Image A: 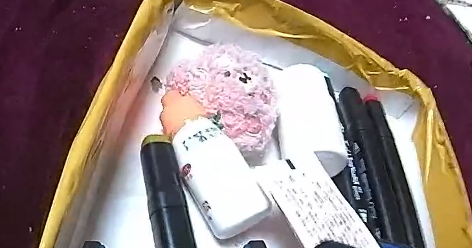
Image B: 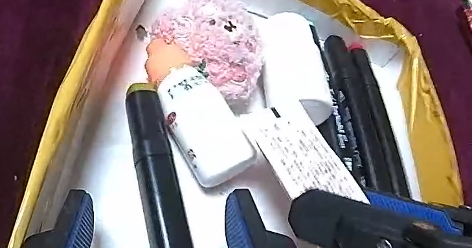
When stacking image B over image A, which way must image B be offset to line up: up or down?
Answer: down
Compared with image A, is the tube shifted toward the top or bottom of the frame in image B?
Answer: top
